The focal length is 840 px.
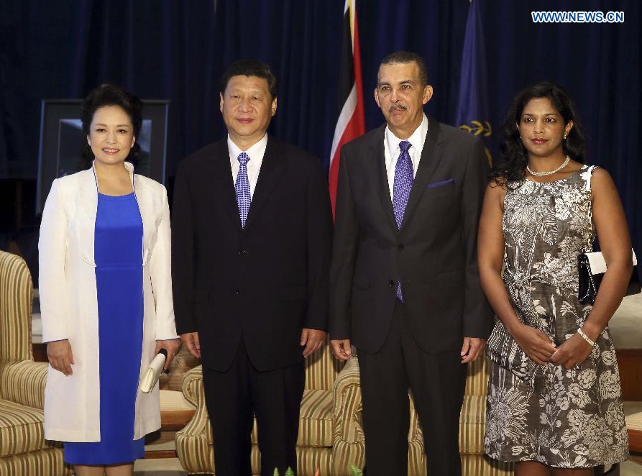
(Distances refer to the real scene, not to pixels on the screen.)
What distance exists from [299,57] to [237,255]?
4.81m

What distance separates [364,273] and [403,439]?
580 mm

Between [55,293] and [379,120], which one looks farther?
[379,120]

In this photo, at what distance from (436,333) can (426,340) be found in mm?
37

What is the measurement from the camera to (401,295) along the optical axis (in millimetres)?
2732

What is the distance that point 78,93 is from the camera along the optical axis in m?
7.25

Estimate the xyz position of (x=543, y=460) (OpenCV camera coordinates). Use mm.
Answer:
(726, 725, 2740)

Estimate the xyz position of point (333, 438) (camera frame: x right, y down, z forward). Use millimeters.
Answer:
(55, 897, 3754)

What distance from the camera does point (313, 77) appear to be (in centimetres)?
730

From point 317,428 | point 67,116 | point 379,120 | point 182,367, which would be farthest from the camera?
point 379,120

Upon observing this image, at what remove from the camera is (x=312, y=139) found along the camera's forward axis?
7390 millimetres

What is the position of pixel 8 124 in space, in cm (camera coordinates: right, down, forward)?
(-276, -101, 743)

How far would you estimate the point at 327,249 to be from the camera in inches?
113

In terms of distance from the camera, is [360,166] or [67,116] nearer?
[360,166]

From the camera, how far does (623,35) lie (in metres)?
7.47

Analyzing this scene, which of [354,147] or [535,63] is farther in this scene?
[535,63]

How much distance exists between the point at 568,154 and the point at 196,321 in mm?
1383

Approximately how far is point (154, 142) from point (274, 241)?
9.87 feet

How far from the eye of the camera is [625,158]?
7.64 m

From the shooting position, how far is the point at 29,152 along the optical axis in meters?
7.48

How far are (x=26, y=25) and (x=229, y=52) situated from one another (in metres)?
1.79

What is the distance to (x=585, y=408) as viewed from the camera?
2.69 meters

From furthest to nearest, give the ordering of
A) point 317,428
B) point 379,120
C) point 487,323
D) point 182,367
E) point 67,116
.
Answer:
point 379,120, point 67,116, point 182,367, point 317,428, point 487,323
